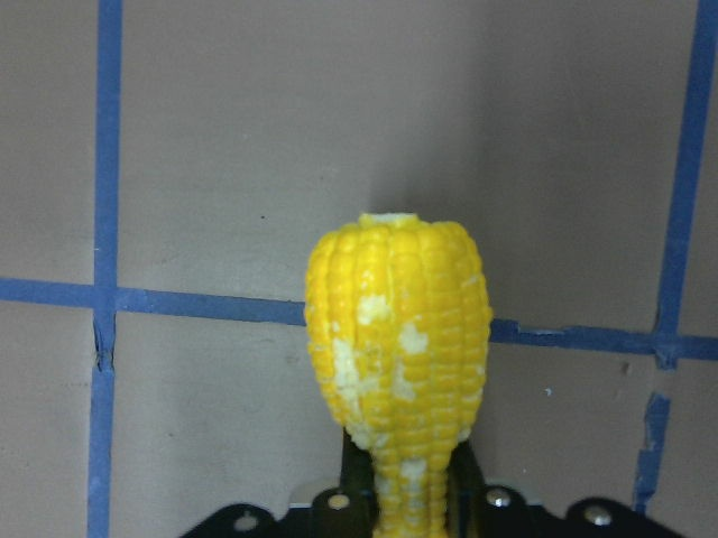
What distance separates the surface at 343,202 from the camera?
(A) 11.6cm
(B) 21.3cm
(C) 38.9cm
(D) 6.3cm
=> B
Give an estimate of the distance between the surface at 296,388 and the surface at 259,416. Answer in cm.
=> 2.1cm
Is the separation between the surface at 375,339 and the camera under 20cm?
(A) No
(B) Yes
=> B
